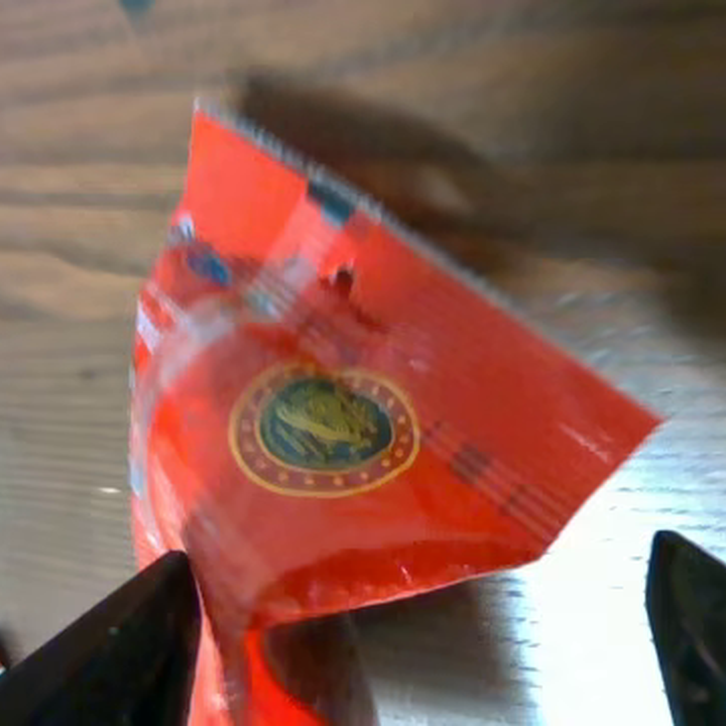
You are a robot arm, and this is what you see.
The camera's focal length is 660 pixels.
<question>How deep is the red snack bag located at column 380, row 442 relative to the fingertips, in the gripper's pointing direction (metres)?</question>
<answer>0.011 metres.</answer>
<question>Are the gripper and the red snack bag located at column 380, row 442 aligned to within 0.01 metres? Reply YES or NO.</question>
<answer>NO.</answer>
